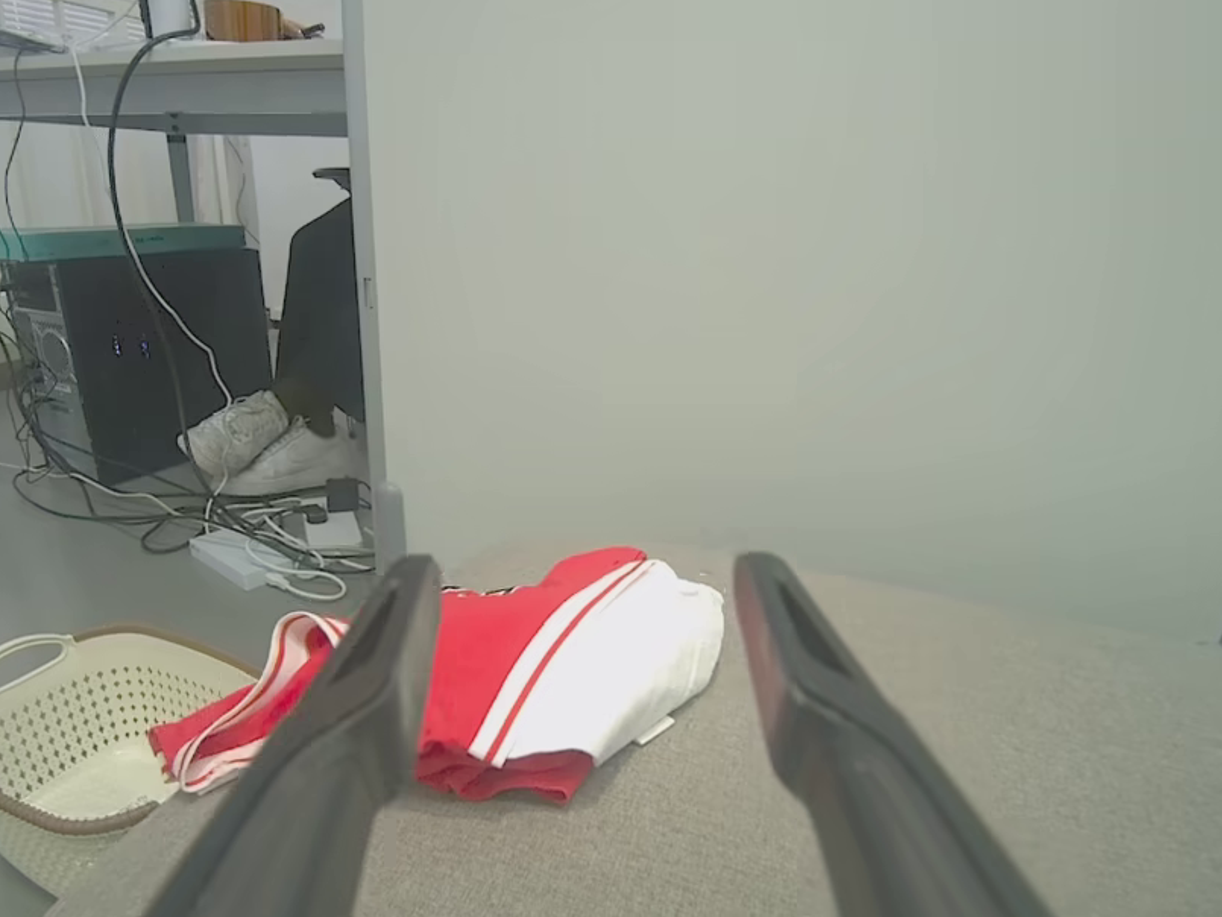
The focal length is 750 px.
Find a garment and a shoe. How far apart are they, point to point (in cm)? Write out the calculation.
Garment: pixel (573, 655), depth ≈ 34.7 cm
Shoe: pixel (228, 439), depth ≈ 145.6 cm
Gap across the image ≈ 75.9 cm
Depth gap = 145.6 − 34.7 = 110.9 cm
Straight-line distance = √(gap across the image² + depth gap²) = √(75.9² + 110.9²) = 134.4 cm
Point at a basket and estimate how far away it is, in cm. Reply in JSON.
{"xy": [38, 750], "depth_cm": 78.3}
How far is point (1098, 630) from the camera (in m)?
0.484
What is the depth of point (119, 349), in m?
1.503
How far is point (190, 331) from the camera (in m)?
1.505
